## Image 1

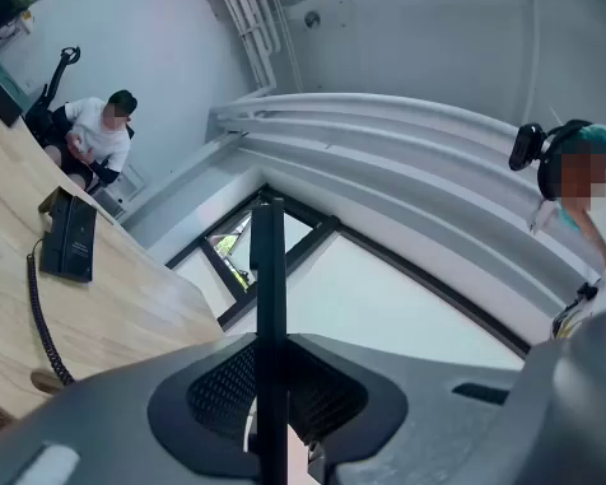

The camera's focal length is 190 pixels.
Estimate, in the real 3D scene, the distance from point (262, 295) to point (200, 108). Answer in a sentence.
The estimated distance from point (200, 108) to point (262, 295) is 2.813 metres.
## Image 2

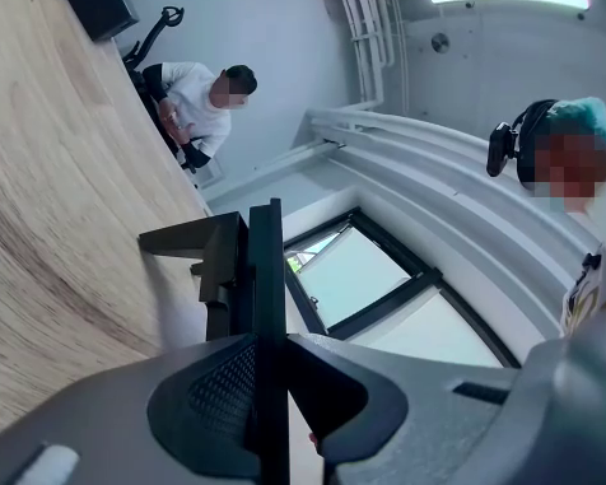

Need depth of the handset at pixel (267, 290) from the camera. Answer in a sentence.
From where the picture was taken, the handset at pixel (267, 290) is about 0.108 metres away.
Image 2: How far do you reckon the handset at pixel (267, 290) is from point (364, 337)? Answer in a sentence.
Measured in 3D, the distance from the handset at pixel (267, 290) to point (364, 337) is 1.184 metres.
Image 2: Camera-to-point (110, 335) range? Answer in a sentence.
Along the camera's viewing axis, point (110, 335) is 0.067 metres out.
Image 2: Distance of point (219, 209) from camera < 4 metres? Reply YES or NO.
YES.
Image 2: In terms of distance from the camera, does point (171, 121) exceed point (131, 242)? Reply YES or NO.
YES.
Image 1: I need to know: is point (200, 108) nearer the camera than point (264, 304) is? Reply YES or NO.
NO.
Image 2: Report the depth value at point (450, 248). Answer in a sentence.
By my estimate, point (450, 248) is 1.030 metres from the camera.
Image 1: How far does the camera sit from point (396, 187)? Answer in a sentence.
From the lens, point (396, 187) is about 1.160 metres away.
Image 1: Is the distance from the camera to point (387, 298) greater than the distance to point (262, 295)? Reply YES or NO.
YES.
